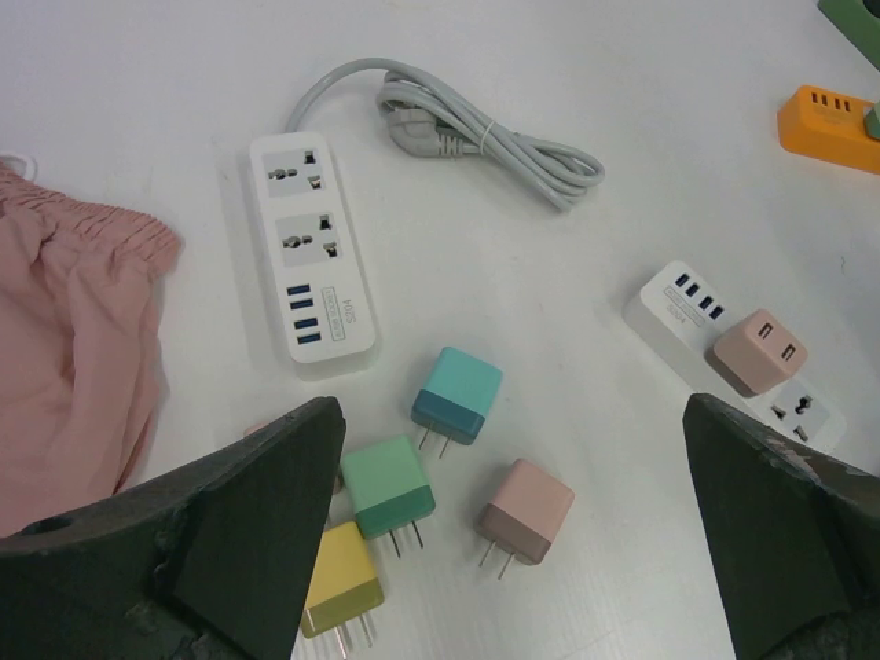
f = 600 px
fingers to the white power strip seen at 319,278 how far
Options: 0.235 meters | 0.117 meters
0.235 meters
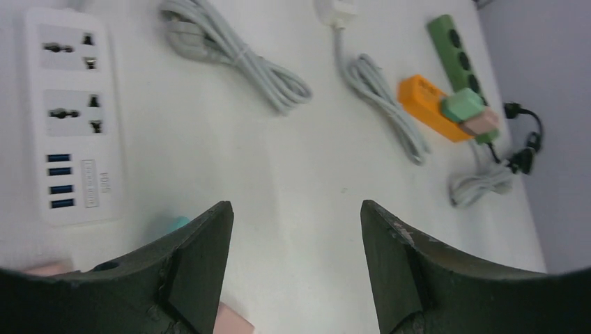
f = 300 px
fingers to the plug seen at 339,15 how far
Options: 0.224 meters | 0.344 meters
0.344 meters
